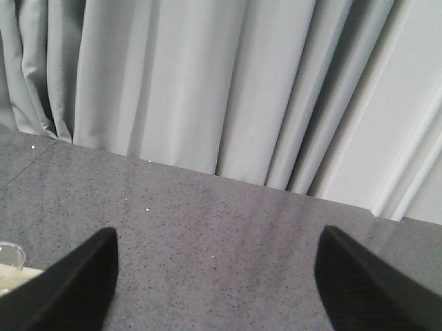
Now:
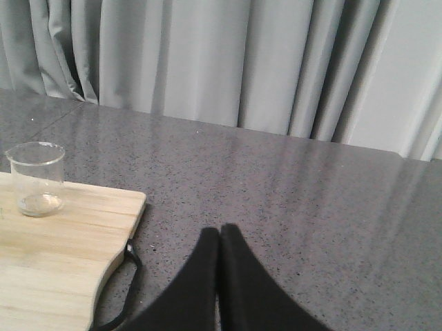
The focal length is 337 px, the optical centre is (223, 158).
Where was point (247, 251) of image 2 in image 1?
on the gripper
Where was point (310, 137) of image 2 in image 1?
[286, 189]
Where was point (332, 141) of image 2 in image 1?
[308, 194]
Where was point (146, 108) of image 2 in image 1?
[122, 150]
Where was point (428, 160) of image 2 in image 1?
[399, 220]
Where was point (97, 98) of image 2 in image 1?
[71, 137]
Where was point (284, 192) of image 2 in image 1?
[255, 268]
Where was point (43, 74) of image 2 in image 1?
[14, 108]
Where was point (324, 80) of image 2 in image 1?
[304, 134]
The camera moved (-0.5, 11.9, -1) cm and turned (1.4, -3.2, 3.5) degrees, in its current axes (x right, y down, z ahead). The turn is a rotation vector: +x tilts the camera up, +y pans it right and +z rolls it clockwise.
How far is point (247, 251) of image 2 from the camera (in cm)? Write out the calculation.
Same point in image 1: it moves with the camera, so can't triangulate
Depth ~ 9.5 cm
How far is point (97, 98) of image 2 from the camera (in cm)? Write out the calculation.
Same point in image 1: (71, 137)
Lens distortion: small
Without the rotation = (71, 137) rotated by (-1.4, 3.2, -3.5) degrees = (93, 154)
Parallax in y = 154 - 98 = 56 px
Pixels from centre = 154 - 158 = -4 px
Depth = (focal length * move down - pixels from centre * move ahead) / parallax = (337 * 11.9 - (-4) * (-1)) / 56 = (4010.3 - 4) / 56 = 4006.3 / 56 = 71.5 cm
